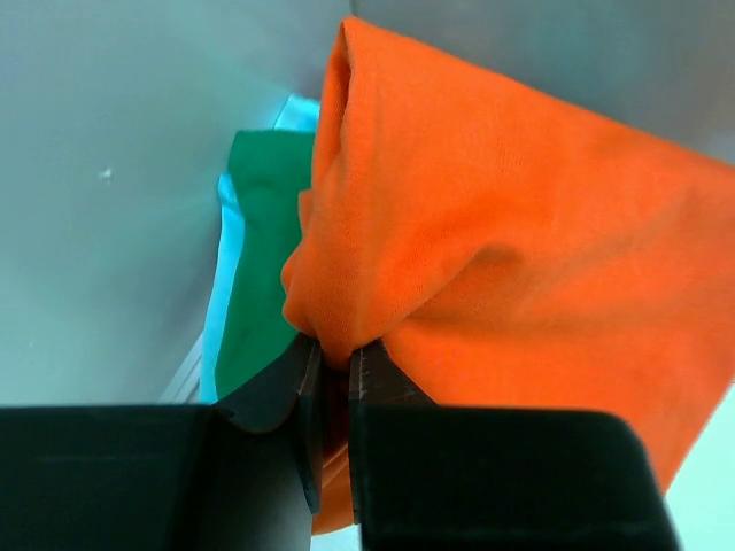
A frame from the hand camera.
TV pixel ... Can't see any TV.
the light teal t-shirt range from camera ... 30.1cm.
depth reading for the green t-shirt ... 25.7cm.
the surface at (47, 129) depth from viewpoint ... 17.8cm.
